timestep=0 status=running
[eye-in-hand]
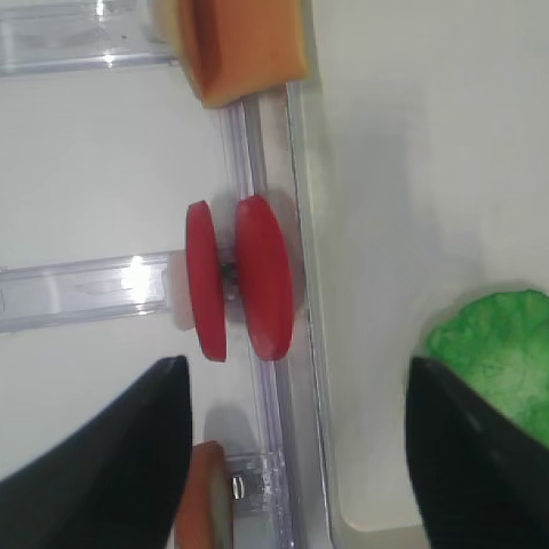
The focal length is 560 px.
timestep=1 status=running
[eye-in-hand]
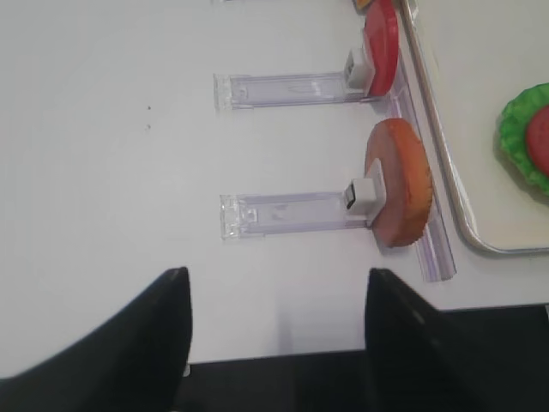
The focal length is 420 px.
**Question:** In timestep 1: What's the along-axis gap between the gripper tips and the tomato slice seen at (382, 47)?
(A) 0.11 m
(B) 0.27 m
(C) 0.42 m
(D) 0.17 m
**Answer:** B

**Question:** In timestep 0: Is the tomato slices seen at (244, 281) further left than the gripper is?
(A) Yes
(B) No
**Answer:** A

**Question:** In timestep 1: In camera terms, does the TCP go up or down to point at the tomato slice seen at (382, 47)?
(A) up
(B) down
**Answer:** A

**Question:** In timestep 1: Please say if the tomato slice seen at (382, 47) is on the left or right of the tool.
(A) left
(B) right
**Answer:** B

